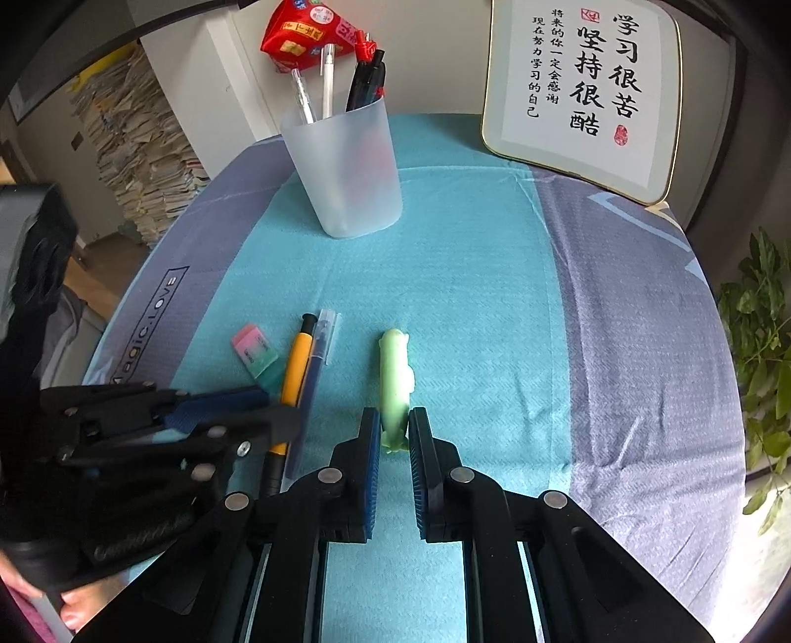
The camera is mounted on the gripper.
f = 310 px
> Poking the pink-green eraser so it drifts toward the light green pen at <394, 375>: right or left side, as the camera sees it?
A. left
B. right
A
> Would the pink-green eraser be on the right or left hand side of a person facing the camera head-on?
A. right
B. left
A
